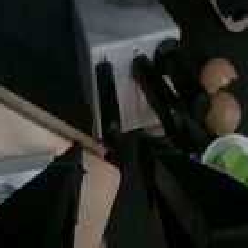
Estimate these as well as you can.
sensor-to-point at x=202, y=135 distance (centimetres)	38
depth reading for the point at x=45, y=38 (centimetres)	35
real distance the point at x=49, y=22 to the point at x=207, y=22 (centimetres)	21
